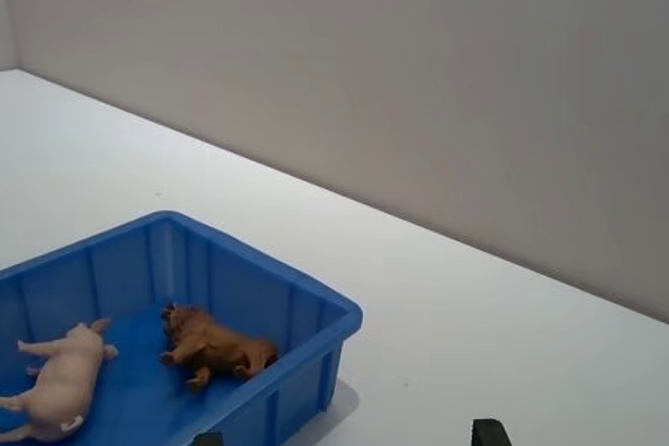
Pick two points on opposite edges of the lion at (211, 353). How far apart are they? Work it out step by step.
Real size ≈ 4.6 cm
Edges: (196, 389), (225, 325)
Apparent size = sqrt((225 - 196)^2 + (389 - 325)^2) = 70 px
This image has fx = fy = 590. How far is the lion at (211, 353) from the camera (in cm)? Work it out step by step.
Depth = focal length * real size / apparent size = 590 * 4.6 / 70 = 38.8 cm
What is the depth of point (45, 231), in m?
0.518
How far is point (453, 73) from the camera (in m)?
0.521
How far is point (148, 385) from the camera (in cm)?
37.3
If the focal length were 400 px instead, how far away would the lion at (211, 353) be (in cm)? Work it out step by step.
Depth = focal length * real size / apparent size = 400 * 4.6 / 70 = 26.3 cm
